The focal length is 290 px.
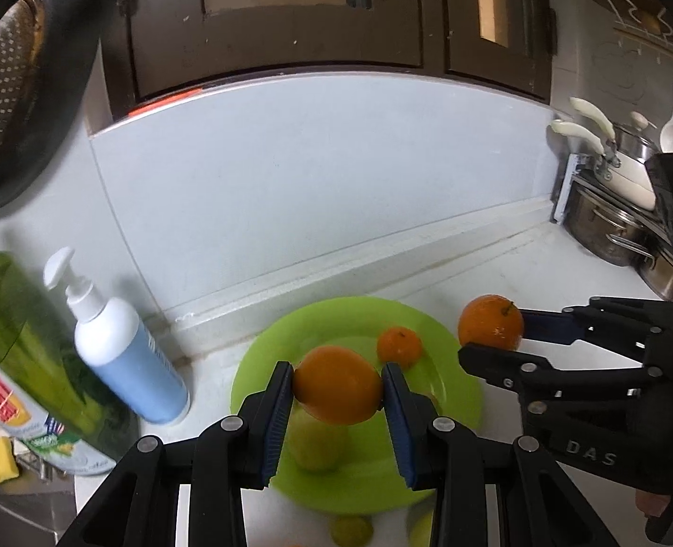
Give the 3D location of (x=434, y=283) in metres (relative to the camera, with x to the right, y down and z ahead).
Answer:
(0.129, 0.011, 0.365)

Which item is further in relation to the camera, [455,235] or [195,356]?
[455,235]

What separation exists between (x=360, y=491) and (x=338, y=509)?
22mm

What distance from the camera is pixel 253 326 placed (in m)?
0.302

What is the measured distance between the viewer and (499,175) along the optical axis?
1.245 ft

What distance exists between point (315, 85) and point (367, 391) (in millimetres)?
235

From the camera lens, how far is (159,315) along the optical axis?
0.257 metres

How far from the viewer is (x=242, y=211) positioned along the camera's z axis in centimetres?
24.6

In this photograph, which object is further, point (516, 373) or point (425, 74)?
point (425, 74)

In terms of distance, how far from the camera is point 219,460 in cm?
5.7

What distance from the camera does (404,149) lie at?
28.6 cm

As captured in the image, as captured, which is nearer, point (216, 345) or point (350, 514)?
point (350, 514)

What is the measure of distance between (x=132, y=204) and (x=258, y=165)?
11.3 cm

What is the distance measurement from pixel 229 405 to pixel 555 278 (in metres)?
0.477

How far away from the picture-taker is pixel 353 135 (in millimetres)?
252

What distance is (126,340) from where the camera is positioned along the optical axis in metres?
0.160

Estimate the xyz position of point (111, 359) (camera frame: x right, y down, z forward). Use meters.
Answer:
(-0.157, 0.056, 0.150)
